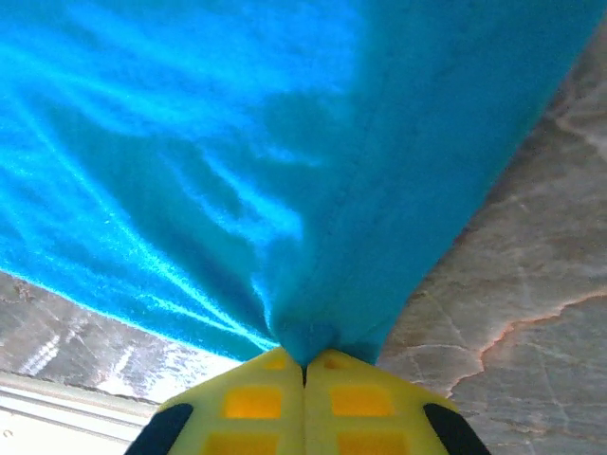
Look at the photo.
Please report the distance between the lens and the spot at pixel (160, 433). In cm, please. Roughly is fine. 6 cm.
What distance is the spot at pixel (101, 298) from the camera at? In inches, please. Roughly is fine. 4 in.
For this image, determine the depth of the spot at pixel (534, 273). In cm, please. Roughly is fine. 6 cm.
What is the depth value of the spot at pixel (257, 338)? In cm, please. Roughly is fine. 9 cm.
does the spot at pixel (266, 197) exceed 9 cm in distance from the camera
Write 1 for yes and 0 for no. 0
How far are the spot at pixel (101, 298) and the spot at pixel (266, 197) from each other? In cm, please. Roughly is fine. 7 cm.
